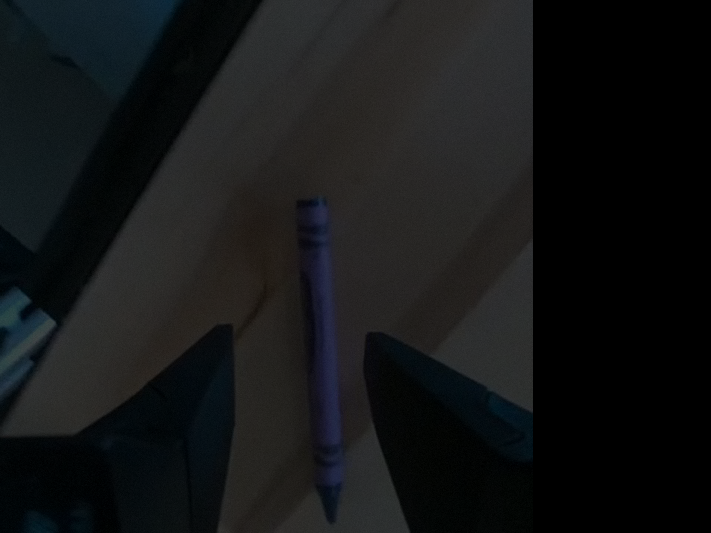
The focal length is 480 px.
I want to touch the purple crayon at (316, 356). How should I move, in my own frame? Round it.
Right 0 cm, down 1 cm and forward 2 cm.
